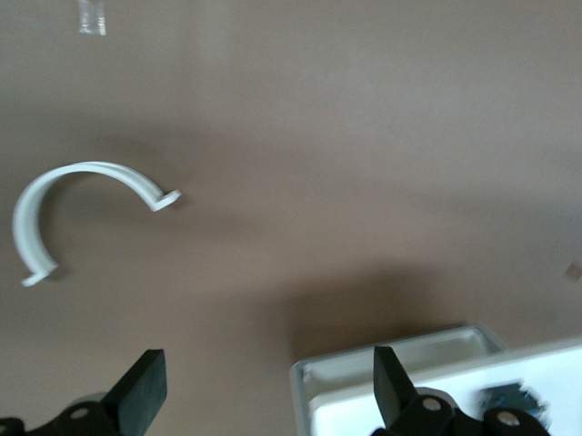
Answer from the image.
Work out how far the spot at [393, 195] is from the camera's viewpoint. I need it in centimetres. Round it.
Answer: 44 cm
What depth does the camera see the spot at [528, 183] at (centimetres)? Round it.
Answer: 46 cm
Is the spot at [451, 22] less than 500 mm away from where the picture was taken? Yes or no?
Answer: yes
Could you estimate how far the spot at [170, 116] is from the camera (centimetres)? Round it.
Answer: 38 cm
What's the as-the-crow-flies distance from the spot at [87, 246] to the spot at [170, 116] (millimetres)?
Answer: 182 mm
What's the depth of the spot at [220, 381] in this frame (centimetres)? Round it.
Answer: 49 cm
